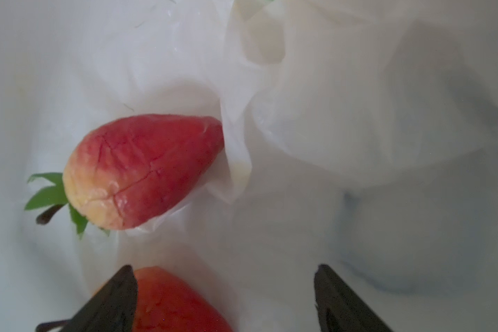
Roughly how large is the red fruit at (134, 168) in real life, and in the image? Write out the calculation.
Actual size ≈ 7.8 cm
Endpoints: (69, 201), (220, 125)
Size in pixels = sqrt((220 - 69)^2 + (201 - 125)^2) = 169 px
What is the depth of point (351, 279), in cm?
11.8
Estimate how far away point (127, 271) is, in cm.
8.9
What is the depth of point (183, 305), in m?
0.108
